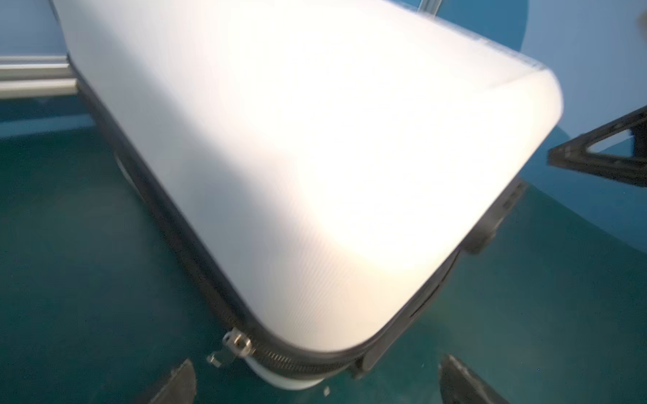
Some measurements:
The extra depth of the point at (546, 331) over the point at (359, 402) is 93 mm.
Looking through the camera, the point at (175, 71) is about 101 mm away.
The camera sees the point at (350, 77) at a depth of 103 mm.
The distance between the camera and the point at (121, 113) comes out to 153 mm.
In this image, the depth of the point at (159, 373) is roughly 182 mm.
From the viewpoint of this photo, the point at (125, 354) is 185 mm away.
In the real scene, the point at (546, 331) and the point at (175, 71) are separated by 432 mm, point to point.
